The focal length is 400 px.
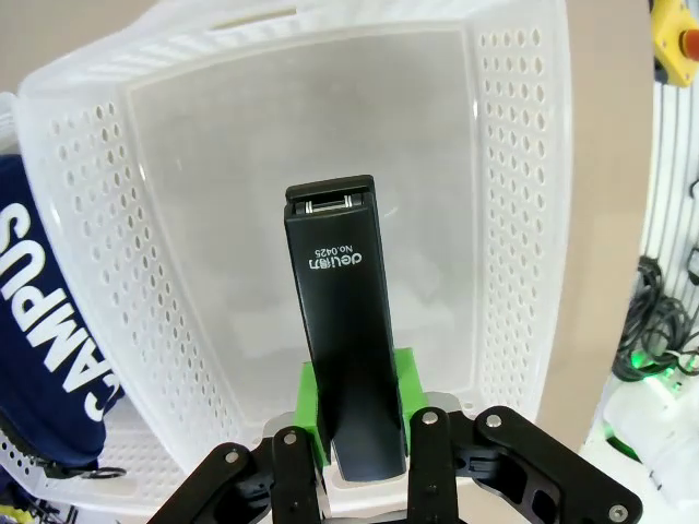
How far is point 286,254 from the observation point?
8.88 inches

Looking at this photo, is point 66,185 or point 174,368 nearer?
point 66,185

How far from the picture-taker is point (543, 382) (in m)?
0.195

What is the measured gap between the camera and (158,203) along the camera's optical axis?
20.4 centimetres

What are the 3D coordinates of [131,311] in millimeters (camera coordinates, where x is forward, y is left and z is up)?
(178, 110, -22)

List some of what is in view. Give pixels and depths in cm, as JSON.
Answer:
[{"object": "stapler", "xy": [341, 317], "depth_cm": 12.2}, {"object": "pouch", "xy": [44, 317], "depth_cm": 18.4}]

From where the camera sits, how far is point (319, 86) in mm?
184

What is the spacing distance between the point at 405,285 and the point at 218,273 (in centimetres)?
11.4

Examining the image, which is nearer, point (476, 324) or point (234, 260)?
point (234, 260)

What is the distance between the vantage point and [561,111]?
128 mm

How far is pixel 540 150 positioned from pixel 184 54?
164mm

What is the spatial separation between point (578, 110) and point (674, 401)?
1.707 ft

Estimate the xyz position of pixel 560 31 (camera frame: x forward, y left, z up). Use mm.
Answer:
(112, -77, 87)

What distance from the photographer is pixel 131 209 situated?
0.184 m

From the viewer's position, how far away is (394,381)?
0.421 feet

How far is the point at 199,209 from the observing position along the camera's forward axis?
20.8 cm

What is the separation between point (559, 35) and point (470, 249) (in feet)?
0.466

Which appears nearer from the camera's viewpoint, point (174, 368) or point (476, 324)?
point (174, 368)
